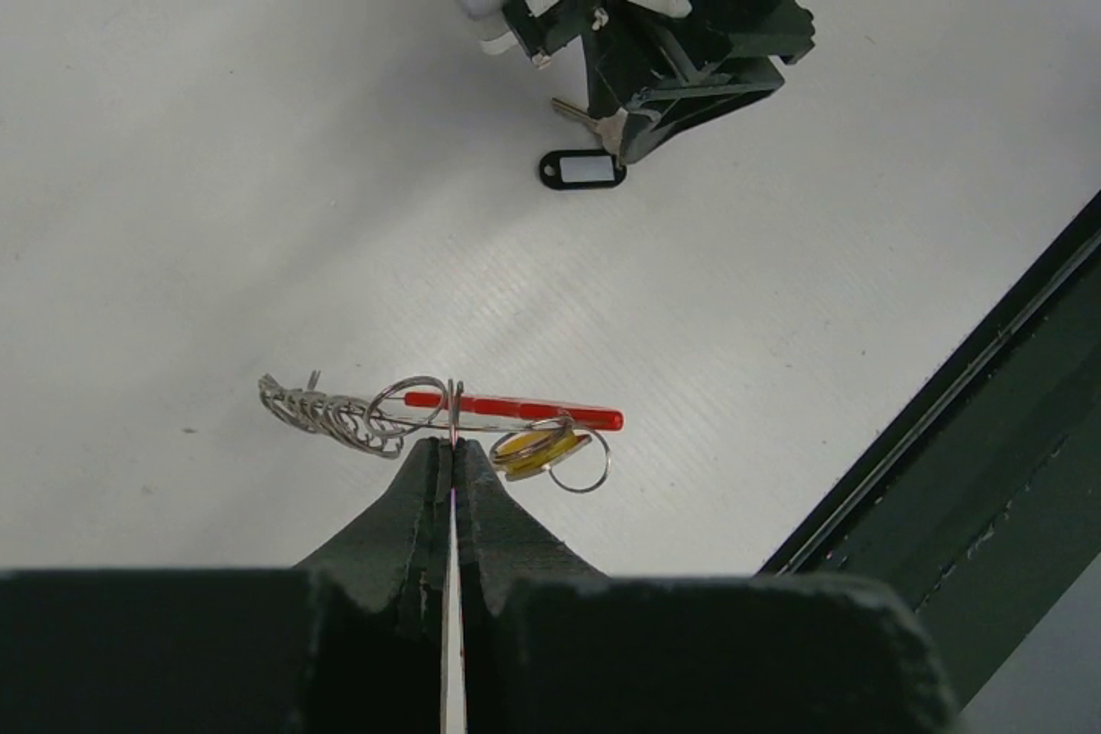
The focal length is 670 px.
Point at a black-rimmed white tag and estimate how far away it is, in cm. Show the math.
Pixel: (572, 168)
Edges: (539, 170), (626, 170)
Apparent span = 626 - 539 = 87 px
Real span ≈ 4.8 cm
Distance from the camera = focal length × real span / apparent span = 670 × 4.8 / 87 = 37.0 cm
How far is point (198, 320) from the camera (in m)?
0.33
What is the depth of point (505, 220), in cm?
35.5
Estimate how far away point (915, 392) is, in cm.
38.9
